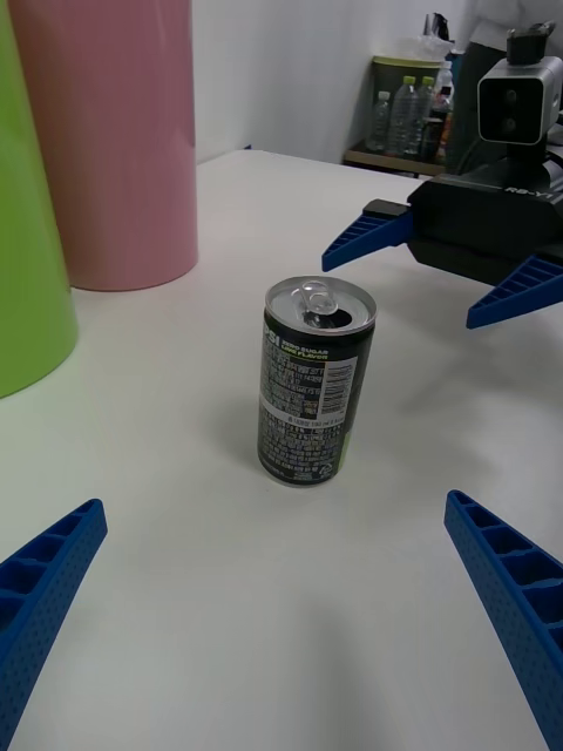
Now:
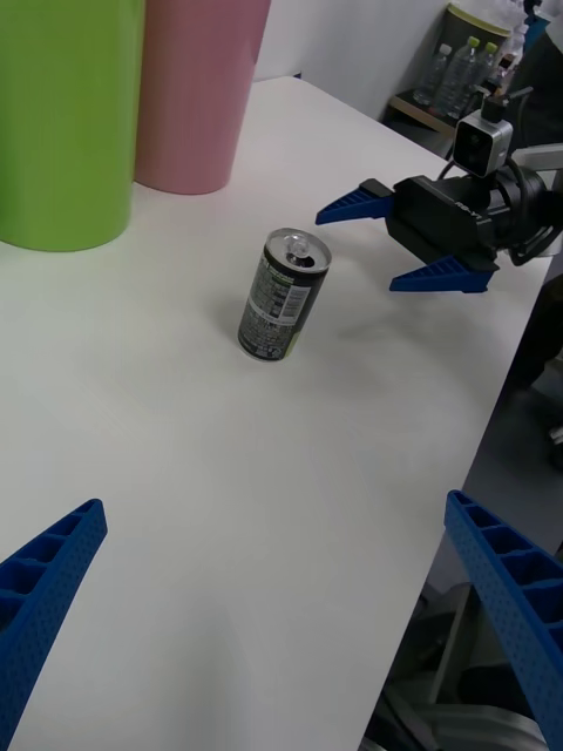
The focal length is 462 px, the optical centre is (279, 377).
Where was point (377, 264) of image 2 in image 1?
[409, 305]
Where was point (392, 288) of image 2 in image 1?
[469, 324]
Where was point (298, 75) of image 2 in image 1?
[248, 147]
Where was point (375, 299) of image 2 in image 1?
[428, 349]
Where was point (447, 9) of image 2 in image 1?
[373, 61]
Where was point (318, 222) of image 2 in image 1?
[326, 267]
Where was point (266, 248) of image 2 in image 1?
[269, 314]
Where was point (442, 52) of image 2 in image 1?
[382, 98]
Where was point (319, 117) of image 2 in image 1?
[282, 176]
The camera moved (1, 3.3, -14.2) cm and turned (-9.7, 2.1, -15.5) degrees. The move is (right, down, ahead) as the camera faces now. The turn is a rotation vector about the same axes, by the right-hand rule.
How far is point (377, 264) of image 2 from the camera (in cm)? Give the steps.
Same point in image 1: (409, 305)
Lens distortion: small
With the camera's turn undone = (409, 305) rotated by (9.7, -2.1, 15.5) degrees = (421, 261)
Shift in x = 421 - 377 = 44 px
Pixels from centre = 421 - 279 = 142 px
Depth = (focal length * move right - pixels from centre * move ahead) / shift = (462 * 1 - 142 * (-14.2)) / 44 = (462 - (-2016.4)) / 44 = 2478.4 / 44 = 56.3 cm
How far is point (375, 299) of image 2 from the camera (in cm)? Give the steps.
Same point in image 1: (428, 349)
Lens distortion: small
With the camera's turn undone = (428, 349) rotated by (9.7, -2.1, 15.5) degrees = (425, 310)
Shift in x = 425 - 375 = 50 px
Pixels from centre = 425 - 279 = 146 px
Depth = (focal length * move right - pixels from centre * move ahead) / shift = (462 * 1 - 146 * (-14.2)) / 50 = (462 - (-2073.2)) / 50 = 2535.2 / 50 = 50.7 cm
